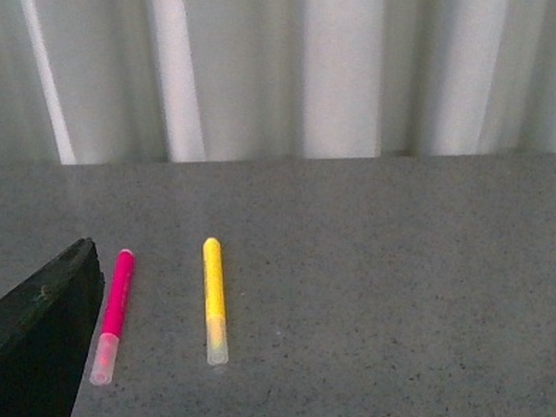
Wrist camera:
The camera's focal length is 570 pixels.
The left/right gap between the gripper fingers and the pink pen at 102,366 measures 13.5 centimetres left.
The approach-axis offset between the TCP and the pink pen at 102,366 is 19.3 centimetres.
